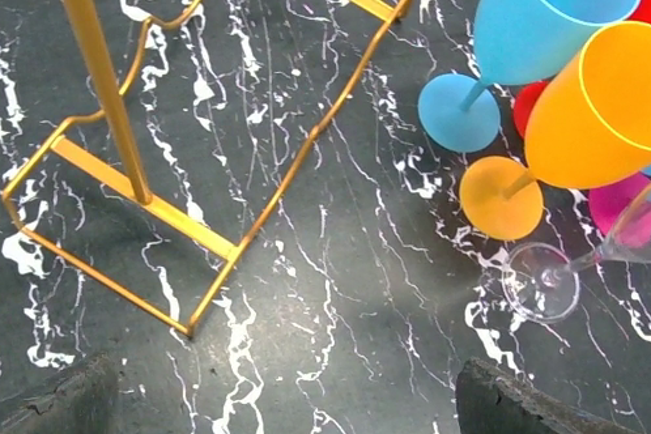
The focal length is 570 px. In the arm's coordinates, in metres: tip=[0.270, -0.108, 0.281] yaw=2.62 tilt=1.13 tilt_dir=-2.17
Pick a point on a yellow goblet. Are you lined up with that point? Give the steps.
Yellow goblet: at (621, 110)
Spot straight below the gripper: (230, 411)
Gap right in the picture ≈ 0.245 m
Gap up in the picture ≈ 0.192 m
Picture right, in the arm's axes = (cos(yaw), sin(yaw)) = (cos(2.62), sin(2.62)) = (-0.867, 0.498)
Picture up, in the arm's axes = (-sin(yaw), cos(yaw)) = (-0.498, -0.867)
Move = gap right · picture right + gap up · picture up = 0.245 · (-0.867, 0.498) + 0.192 · (-0.498, -0.867) = (-0.308, -0.044) m
Target = tip + move = (0.270, -0.108) + (-0.308, -0.044) = (-0.038, -0.152) m
Length of the move = √((-0.308)² + (-0.044)²) = 0.311 m
Lined up (within 0.02 m)? 0.311 ≥ 0.02, so no
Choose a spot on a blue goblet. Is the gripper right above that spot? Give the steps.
Blue goblet: at (541, 15)
Spot straight below the gripper: (230, 411)
Gap right in the picture ≈ 0.164 m
Gap up in the picture ≈ 0.220 m
Picture right, in the arm's axes = (cos(yaw), sin(yaw)) = (cos(2.62), sin(2.62)) = (-0.867, 0.498)
Picture up, in the arm's axes = (-sin(yaw), cos(yaw)) = (-0.498, -0.867)
Move = gap right · picture right + gap up · picture up = 0.164 · (-0.867, 0.498) + 0.220 · (-0.498, -0.867) = (-0.252, -0.109) m
Target = tip + move = (0.270, -0.108) + (-0.252, -0.109) = (0.018, -0.217) m
Length of the move = √((-0.252)² + (-0.109)²) = 0.275 m
Lined up (within 0.02 m)? 0.275 ≥ 0.02, so no
